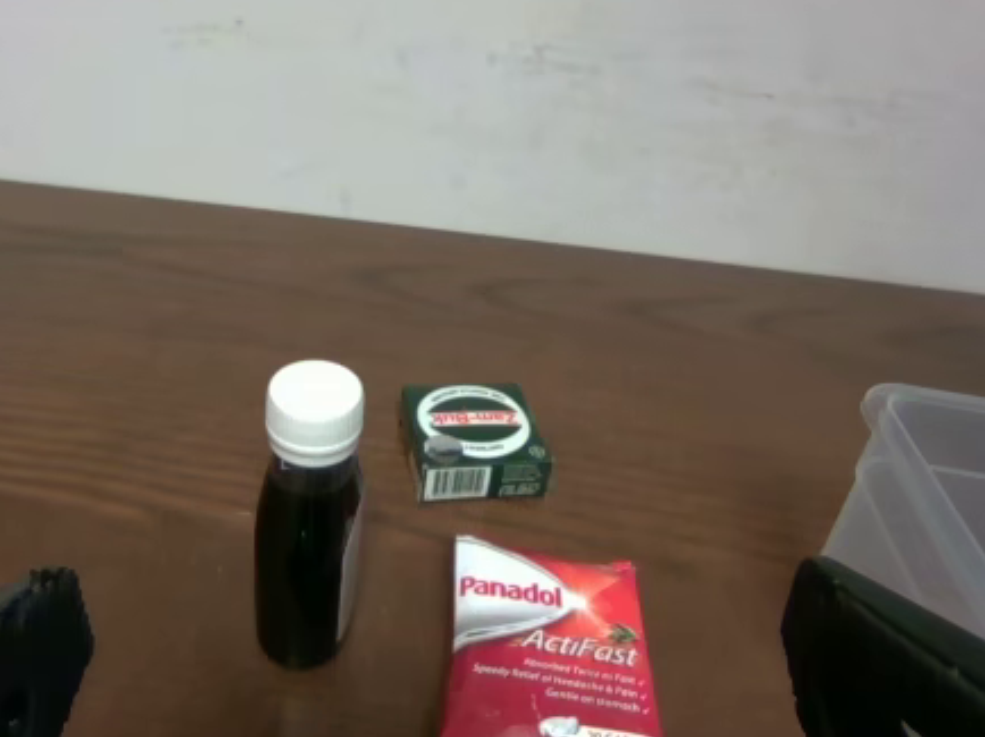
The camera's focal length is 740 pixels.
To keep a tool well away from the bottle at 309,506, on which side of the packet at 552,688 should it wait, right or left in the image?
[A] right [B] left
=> A
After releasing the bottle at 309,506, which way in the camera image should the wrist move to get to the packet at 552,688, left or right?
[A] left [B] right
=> B
